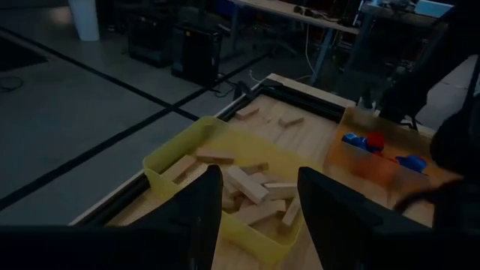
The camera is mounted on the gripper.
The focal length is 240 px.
Is the gap between the fingertips and the yellow tray at [181, 153] smaller than 77 cm? Yes or no?
yes

